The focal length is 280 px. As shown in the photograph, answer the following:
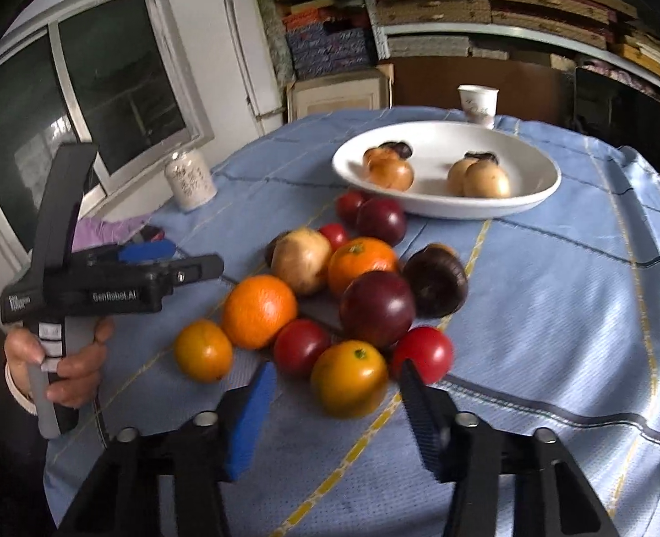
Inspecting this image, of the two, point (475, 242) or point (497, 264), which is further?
point (475, 242)

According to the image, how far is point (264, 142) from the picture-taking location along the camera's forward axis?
0.569 meters

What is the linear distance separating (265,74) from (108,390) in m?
1.738

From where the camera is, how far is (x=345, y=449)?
0.374 ft

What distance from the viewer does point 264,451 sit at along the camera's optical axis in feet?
0.390

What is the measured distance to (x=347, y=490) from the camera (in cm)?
9.8

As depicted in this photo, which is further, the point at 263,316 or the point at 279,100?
the point at 279,100

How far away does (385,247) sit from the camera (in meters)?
0.174

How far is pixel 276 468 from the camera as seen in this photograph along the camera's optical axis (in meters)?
0.110

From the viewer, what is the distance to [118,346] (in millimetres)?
203

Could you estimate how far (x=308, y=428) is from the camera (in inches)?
4.98

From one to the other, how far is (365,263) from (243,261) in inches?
5.47

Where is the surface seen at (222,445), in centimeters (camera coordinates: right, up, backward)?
(-3.1, -4.9, -6.4)

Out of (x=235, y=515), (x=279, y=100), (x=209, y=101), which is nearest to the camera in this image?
(x=235, y=515)

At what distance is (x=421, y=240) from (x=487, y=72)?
1233 mm

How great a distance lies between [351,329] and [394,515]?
93mm

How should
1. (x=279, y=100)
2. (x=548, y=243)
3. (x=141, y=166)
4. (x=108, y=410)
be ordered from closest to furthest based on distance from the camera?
(x=108, y=410), (x=548, y=243), (x=141, y=166), (x=279, y=100)

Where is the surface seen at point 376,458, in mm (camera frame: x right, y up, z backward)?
(21, -87, -108)

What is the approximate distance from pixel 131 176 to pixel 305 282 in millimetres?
1371

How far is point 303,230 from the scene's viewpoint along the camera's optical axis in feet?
0.627

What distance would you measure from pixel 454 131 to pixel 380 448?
40.4 centimetres

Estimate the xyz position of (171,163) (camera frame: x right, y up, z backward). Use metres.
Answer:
(-0.229, 0.156, -0.345)

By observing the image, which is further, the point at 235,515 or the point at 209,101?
the point at 209,101
